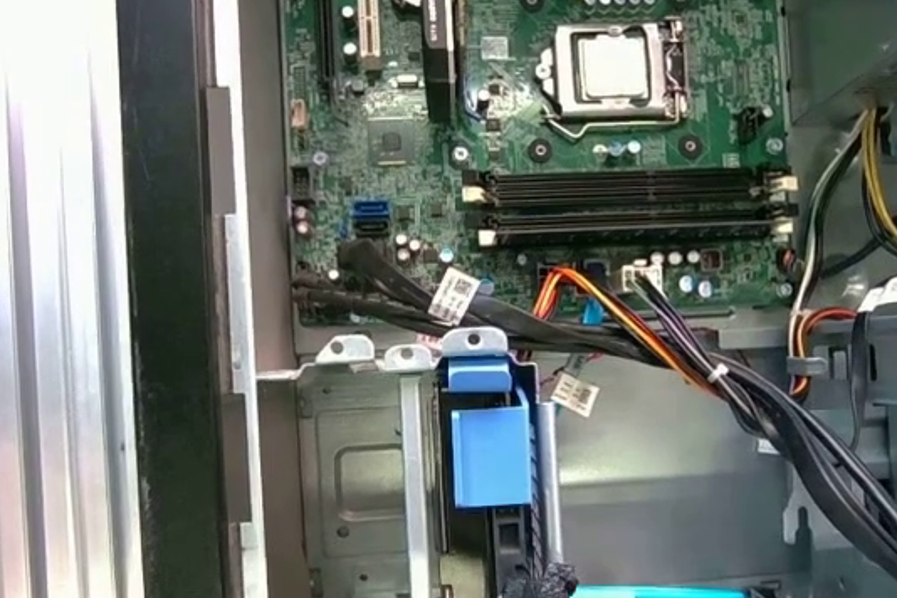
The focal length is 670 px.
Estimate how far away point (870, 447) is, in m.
0.338
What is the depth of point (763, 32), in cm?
33.6
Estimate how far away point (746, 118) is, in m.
0.326
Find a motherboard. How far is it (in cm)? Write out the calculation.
Position in the image: (513, 108)
Edge pixels: (288, 125), (783, 125)
Size in pixels = 783 - 288 = 495 px
True size: about 24.5 cm
Depth = focal length * true size / size in pixels = 670 * 24.5 / 495 = 33.2 cm
